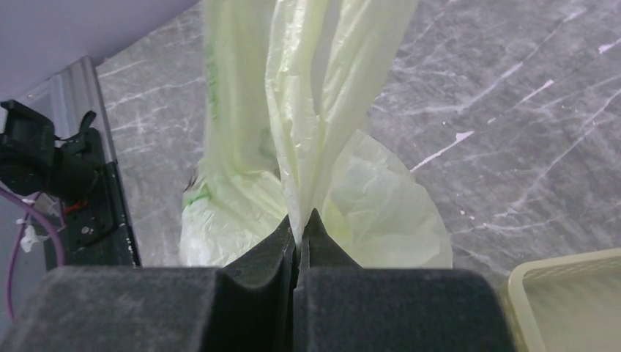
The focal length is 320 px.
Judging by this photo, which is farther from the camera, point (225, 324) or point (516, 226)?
point (516, 226)

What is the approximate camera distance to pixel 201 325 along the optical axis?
0.100 feet

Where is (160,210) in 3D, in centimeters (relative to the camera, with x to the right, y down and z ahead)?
(-21.3, 4.8, 43.2)

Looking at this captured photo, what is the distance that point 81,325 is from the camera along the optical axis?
30 millimetres

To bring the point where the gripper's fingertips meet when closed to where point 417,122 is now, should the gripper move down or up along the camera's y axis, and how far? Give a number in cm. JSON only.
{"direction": "up", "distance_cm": 8.2}

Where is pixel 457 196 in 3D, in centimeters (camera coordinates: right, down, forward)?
(15.2, 2.3, 34.2)

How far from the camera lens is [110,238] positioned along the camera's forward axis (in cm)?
43.1

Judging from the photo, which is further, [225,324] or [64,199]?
[64,199]

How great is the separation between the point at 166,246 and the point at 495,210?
1.283 feet

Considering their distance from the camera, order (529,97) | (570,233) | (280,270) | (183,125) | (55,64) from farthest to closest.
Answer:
1. (55,64)
2. (183,125)
3. (529,97)
4. (570,233)
5. (280,270)

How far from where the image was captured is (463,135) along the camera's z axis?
367mm

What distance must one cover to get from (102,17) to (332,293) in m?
0.741

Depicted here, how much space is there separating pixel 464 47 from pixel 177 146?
0.423m

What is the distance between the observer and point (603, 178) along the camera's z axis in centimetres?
31.4

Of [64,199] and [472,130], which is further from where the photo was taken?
[64,199]

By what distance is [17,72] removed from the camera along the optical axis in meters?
0.585

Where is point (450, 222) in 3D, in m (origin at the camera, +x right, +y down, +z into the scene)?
(0.142, 0.050, 0.333)

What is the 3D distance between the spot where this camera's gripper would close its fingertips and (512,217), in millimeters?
269

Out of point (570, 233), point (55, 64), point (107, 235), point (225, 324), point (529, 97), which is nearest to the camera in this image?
point (225, 324)

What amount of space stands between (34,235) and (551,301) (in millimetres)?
650

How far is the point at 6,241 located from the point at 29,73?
323 millimetres

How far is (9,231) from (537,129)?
0.737m

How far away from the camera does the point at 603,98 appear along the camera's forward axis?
34.4 centimetres

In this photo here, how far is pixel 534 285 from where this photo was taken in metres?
0.290

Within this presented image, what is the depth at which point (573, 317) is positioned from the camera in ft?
0.904

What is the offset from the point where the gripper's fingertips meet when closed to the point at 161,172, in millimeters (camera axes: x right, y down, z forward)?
(-218, -21, 308)

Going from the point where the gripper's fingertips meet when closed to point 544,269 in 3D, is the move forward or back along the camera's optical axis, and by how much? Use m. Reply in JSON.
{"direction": "forward", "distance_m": 0.083}
